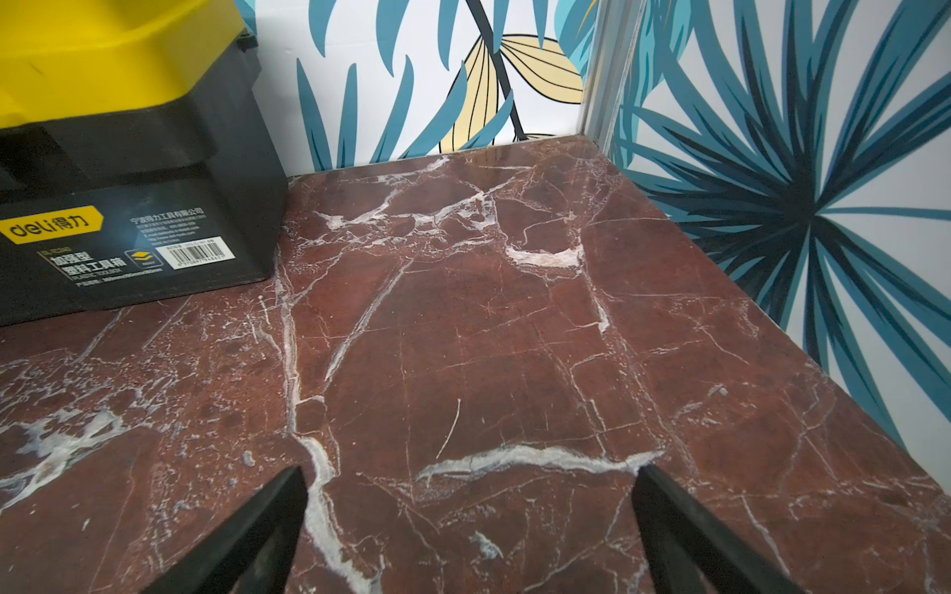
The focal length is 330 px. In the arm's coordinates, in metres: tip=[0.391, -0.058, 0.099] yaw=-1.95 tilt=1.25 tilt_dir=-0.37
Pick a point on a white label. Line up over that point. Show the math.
White label: at (209, 250)
Going straight down, the gripper lands at: (473, 550)
Offset right in the image ≈ -0.185 m
Offset up in the image ≈ 0.153 m
Image right, in the arm's axes = (cos(yaw), sin(yaw)) = (cos(-1.95), sin(-1.95)) = (-0.370, -0.929)
Image up, in the arm's axes = (-sin(yaw), cos(yaw)) = (0.929, -0.370)
Move = offset right × image right + offset up × image up = -0.185 × (-0.370, -0.929) + 0.153 × (0.929, -0.370) = (0.211, 0.115) m
Goal = tip + move = (0.391, -0.058) + (0.211, 0.115) = (0.602, 0.057) m
Length of the move = √(0.211² + 0.115²) = 0.240 m
Lined up to begin with (within 0.02 m)? 0.240 ≥ 0.02, so no
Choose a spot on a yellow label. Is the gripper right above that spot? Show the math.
Yellow label: at (74, 221)
Going straight down, the gripper lands at: (473, 550)
Offset right in the image ≈ -0.240 m
Offset up in the image ≈ 0.137 m
Image right, in the arm's axes = (cos(yaw), sin(yaw)) = (cos(-1.95), sin(-1.95)) = (-0.370, -0.929)
Image up, in the arm's axes = (-sin(yaw), cos(yaw)) = (0.929, -0.370)
Move = offset right × image right + offset up × image up = -0.240 × (-0.370, -0.929) + 0.137 × (0.929, -0.370) = (0.216, 0.172) m
Goal = tip + move = (0.391, -0.058) + (0.216, 0.172) = (0.607, 0.114) m
Length of the move = √(0.216² + 0.172²) = 0.276 m
Lined up (within 0.02 m)? 0.276 ≥ 0.02, so no
